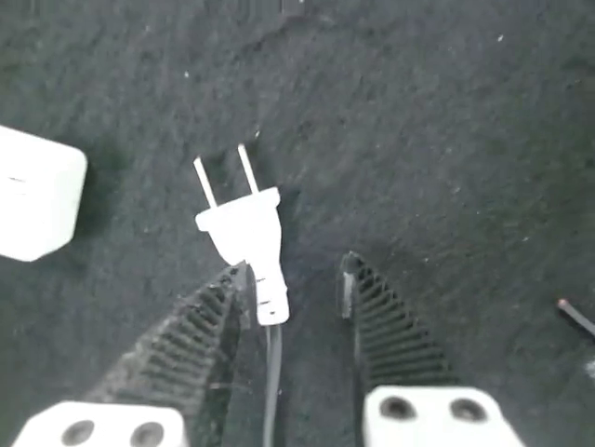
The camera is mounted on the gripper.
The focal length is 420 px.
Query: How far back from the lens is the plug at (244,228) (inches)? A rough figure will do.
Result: approximately 5 inches
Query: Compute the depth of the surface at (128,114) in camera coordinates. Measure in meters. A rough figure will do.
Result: approximately 0.12 meters
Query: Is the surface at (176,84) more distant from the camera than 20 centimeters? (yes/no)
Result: no
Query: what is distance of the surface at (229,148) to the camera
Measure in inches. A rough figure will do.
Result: approximately 5 inches
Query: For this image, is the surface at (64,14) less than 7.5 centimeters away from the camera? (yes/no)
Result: no
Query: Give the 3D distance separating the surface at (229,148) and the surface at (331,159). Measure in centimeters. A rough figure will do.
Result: approximately 3 centimeters
